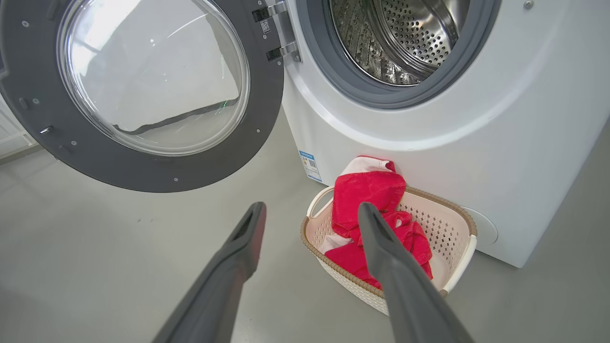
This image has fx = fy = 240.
| the surface at [435, 187] depth | 43 cm |
| farthest of the surface at [105, 201] and the surface at [433, 25] | The surface at [105, 201] |
| the surface at [244, 26] z-depth | 43 cm |
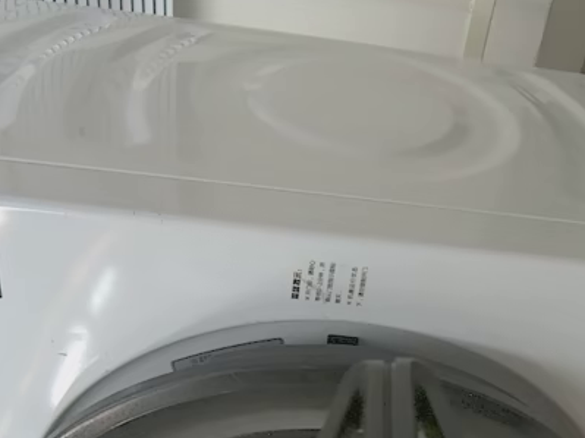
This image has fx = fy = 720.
| the surface at [538, 31] depth | 124 cm |
| farthest of the surface at [301, 0] and the surface at [269, 177] | The surface at [301, 0] |
| the surface at [361, 336] z-depth | 45 cm |
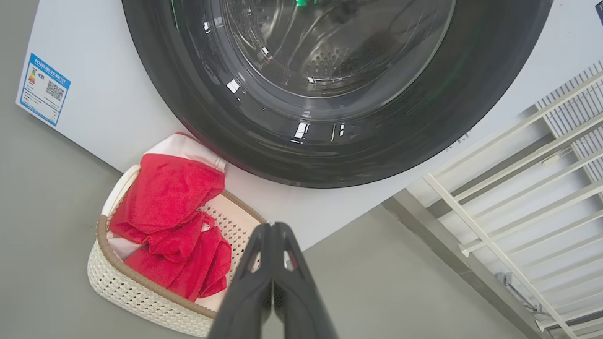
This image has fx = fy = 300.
| the surface at [521, 77] depth | 41 cm |
| farthest of the surface at [503, 184] and the surface at [20, 336] | The surface at [503, 184] |
| the surface at [158, 239] z-depth | 45 cm |
